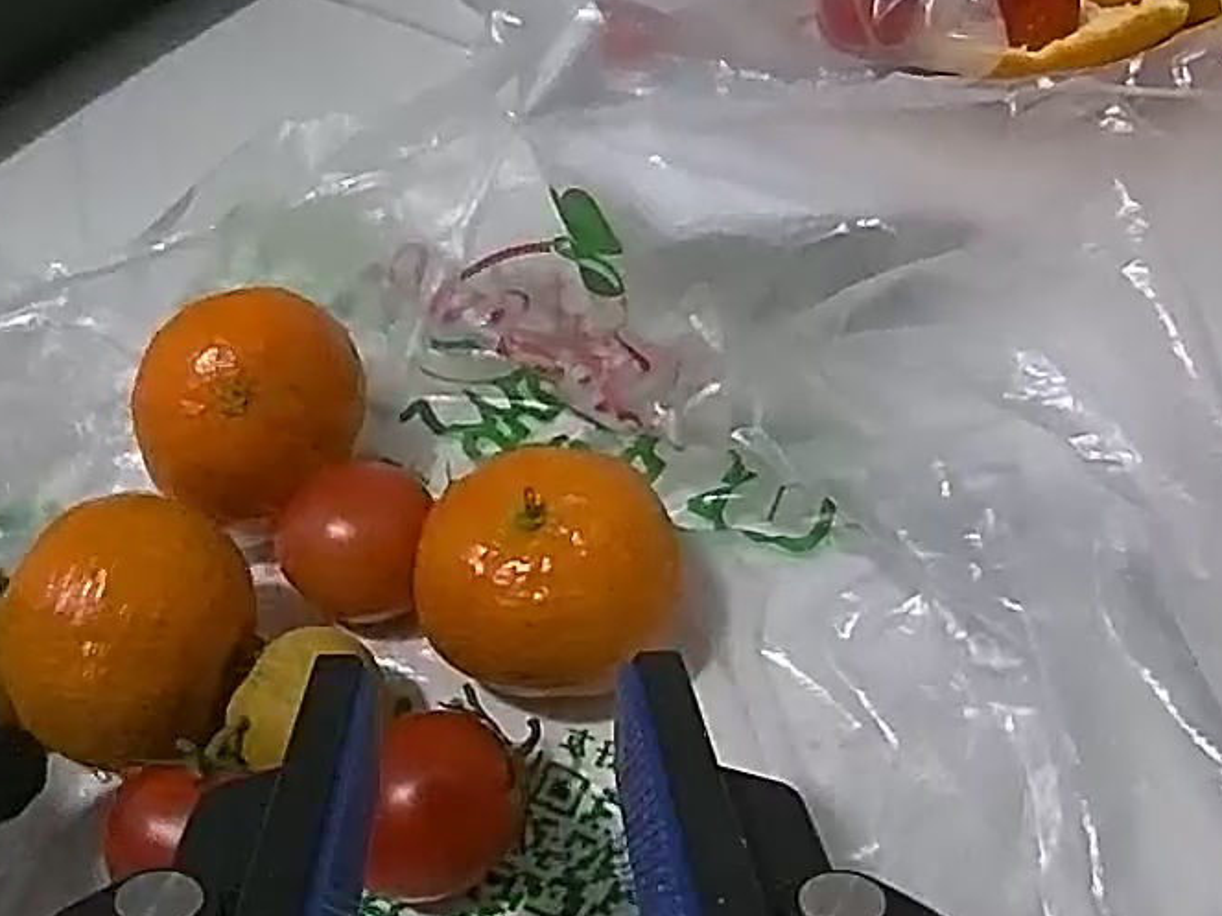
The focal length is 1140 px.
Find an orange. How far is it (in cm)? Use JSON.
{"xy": [544, 557], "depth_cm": 15.9}
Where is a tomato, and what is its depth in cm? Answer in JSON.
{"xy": [443, 800], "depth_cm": 14.4}
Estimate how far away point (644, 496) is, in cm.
16.6
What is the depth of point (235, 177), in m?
0.24
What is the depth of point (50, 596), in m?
0.16
